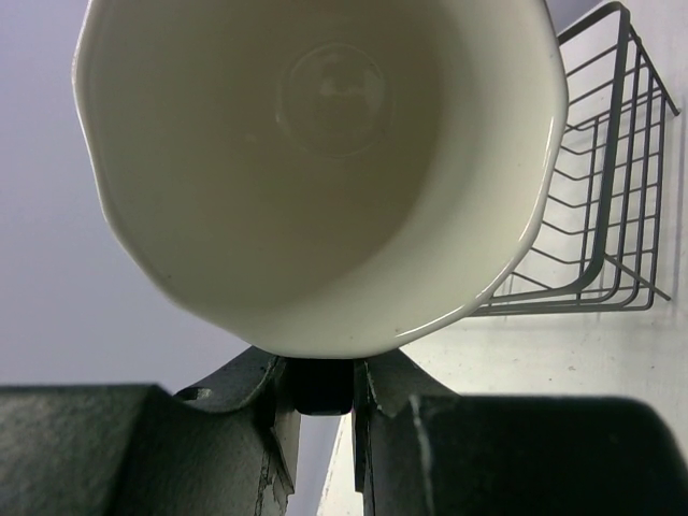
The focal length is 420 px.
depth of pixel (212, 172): 10 cm
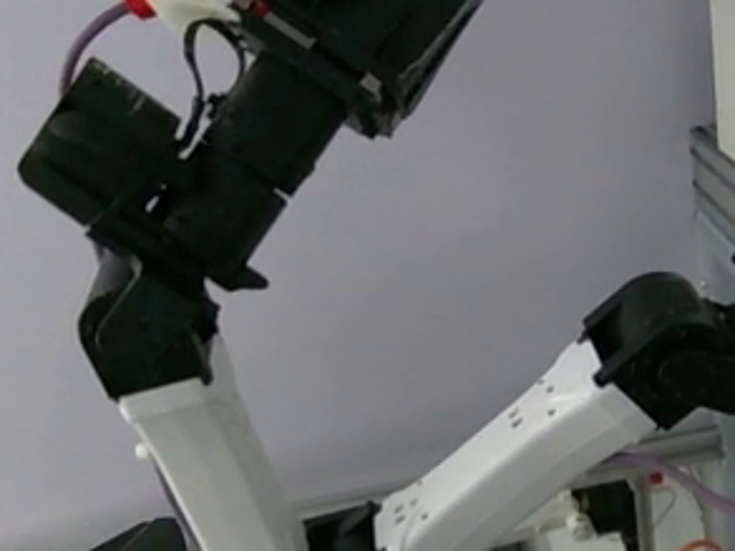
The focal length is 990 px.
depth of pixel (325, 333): 92 cm
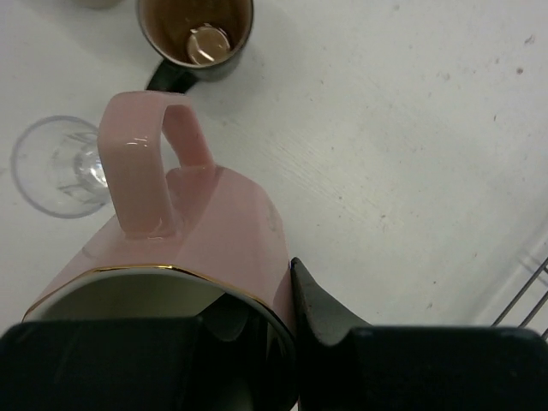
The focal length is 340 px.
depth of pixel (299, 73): 28 cm
